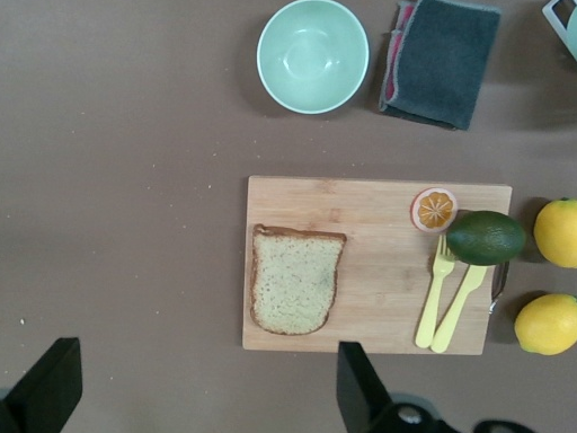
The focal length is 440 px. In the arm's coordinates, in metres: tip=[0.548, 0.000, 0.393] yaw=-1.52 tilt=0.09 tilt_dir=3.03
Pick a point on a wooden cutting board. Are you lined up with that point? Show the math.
Wooden cutting board: pixel (385, 266)
Spot straight below the gripper: (234, 176)
Offset right in the image ≈ 0.194 m
Offset up in the image ≈ -0.119 m
Image right, in the arm's axes = (cos(yaw), sin(yaw)) = (cos(-1.52), sin(-1.52)) = (0.051, -0.999)
Image up, in the arm's axes = (-sin(yaw), cos(yaw)) = (0.999, 0.051)
Move = offset right · image right + offset up · image up = 0.194 · (0.051, -0.999) + (-0.119) · (0.999, 0.051) = (-0.109, -0.200) m
New position = tip + move = (0.548, 0.000) + (-0.109, -0.200) = (0.439, -0.200) m
Distance to move = √((-0.109)² + (-0.200)²) = 0.228 m
Lined up (within 0.02 m)? 0.228 ≥ 0.02, so no
